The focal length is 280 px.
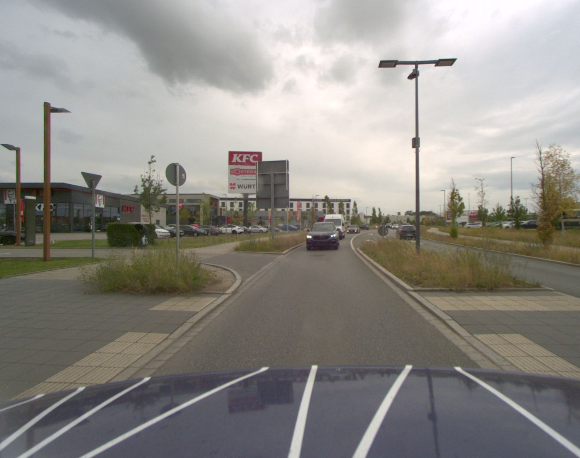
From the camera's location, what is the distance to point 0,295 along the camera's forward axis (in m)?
6.61

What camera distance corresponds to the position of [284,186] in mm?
20549

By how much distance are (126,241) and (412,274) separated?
16.1m

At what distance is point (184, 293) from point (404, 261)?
716cm

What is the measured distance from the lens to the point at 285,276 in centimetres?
897

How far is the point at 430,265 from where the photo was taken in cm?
779

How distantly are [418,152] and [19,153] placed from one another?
2301 centimetres

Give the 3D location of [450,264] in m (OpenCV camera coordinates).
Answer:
(4.26, 0.94, 6.96)

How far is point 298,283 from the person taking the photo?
7.80m

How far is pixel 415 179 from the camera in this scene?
9.09 metres

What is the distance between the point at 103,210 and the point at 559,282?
51.9 meters

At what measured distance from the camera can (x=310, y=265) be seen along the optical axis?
11.0 m

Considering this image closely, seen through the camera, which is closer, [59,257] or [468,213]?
[59,257]

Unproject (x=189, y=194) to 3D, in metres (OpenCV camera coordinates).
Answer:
(-26.40, -9.21, 77.53)

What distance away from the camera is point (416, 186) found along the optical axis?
357 inches

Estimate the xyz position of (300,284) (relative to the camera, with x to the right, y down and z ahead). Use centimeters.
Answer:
(34, 153, 775)

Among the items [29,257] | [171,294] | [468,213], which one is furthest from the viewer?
[468,213]

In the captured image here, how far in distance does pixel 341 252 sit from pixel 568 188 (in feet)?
59.1

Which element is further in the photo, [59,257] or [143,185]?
[143,185]

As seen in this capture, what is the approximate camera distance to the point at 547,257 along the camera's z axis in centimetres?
1101

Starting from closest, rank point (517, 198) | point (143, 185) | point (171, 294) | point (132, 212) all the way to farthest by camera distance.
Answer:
point (171, 294) → point (143, 185) → point (517, 198) → point (132, 212)

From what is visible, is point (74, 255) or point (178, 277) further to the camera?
point (74, 255)

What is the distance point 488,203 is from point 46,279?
37.6m
